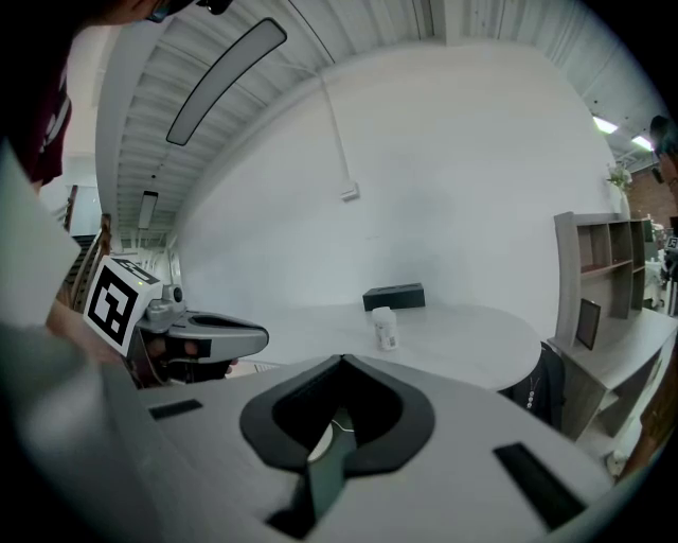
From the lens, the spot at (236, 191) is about 44.6 inches away.
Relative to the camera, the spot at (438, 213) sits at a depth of 24.1 inches.
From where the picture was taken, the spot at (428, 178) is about 23.9 inches away.
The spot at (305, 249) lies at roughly 35.2 inches from the camera.
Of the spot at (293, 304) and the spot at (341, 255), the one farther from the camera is the spot at (293, 304).
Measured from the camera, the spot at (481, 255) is 21.8 inches away.
